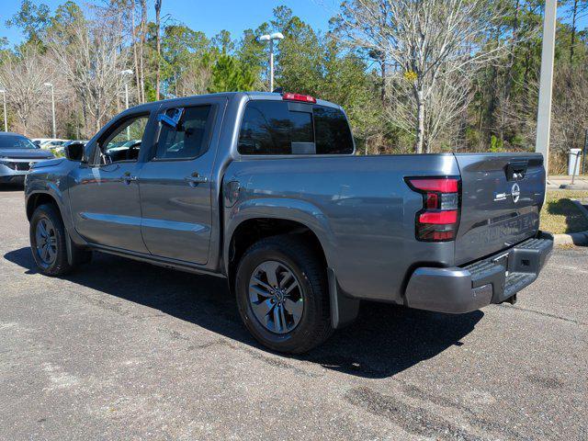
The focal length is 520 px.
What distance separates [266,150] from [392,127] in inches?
1052

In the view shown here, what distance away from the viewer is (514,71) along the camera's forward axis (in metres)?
41.2

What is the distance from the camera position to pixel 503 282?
10.9ft

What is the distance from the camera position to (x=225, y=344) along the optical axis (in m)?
4.00

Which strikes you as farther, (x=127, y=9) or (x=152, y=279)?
(x=127, y=9)

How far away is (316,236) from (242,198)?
0.67 m

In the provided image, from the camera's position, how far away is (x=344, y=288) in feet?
10.9

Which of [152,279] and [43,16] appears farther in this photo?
[43,16]

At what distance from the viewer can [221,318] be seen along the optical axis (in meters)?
4.61

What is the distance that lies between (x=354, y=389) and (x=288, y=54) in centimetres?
2838

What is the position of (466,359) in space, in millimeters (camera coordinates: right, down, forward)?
(1238, 1000, 3705)

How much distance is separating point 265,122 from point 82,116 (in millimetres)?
55105

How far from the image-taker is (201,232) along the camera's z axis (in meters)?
4.17

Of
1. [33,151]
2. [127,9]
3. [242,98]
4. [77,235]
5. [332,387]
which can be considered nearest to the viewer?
[332,387]

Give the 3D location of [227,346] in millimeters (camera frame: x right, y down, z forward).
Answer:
(-510, 968, 3951)

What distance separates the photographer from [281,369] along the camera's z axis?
356 cm

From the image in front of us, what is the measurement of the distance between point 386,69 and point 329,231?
15.7 metres

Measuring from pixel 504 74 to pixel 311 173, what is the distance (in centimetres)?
4190

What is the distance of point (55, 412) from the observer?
9.84 ft

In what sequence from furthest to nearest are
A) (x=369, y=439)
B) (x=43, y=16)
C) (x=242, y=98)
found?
(x=43, y=16) → (x=242, y=98) → (x=369, y=439)

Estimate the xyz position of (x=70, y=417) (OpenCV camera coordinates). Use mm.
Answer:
(-1280, 1128, 2951)

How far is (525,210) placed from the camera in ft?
12.6

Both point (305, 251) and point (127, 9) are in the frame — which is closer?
point (305, 251)
